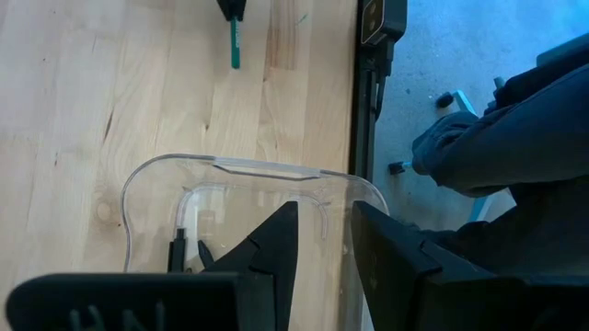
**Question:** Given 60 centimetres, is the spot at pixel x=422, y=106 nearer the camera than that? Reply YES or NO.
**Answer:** NO

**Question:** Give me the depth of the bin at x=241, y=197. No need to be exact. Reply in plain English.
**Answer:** The bin at x=241, y=197 is at a depth of 29 centimetres.

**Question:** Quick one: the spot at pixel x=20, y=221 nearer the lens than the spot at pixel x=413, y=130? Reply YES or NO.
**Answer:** YES

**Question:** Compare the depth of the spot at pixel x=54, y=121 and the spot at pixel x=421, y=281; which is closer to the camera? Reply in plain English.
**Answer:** When the spot at pixel x=54, y=121 and the spot at pixel x=421, y=281 are compared by distance to the camera, the closer is the spot at pixel x=421, y=281.

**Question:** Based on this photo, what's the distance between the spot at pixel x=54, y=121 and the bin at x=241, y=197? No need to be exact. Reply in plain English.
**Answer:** Between the spot at pixel x=54, y=121 and the bin at x=241, y=197, the distance is 18 centimetres.

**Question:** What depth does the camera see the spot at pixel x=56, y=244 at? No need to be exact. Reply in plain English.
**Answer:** The depth of the spot at pixel x=56, y=244 is 26 centimetres.

